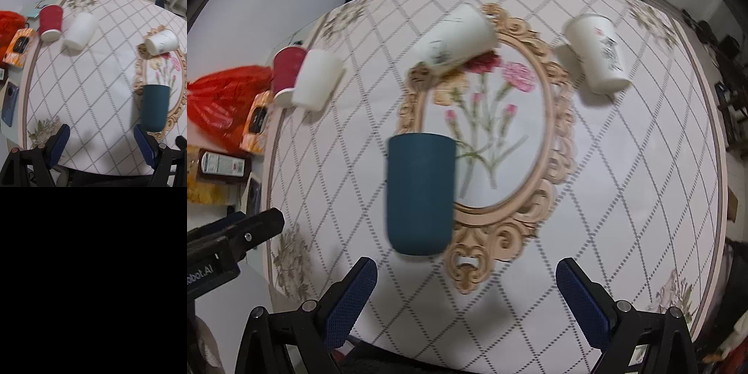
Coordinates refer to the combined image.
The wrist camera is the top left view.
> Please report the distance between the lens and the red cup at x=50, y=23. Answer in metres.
About 0.222 metres from the camera.
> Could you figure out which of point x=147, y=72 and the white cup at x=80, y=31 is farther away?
Point x=147, y=72.
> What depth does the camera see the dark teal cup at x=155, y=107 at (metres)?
Looks like 0.184 metres.
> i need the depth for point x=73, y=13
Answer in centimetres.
28.5 centimetres, roughly.
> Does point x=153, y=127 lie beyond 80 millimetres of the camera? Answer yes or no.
Yes.
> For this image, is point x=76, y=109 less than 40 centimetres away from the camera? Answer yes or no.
Yes.
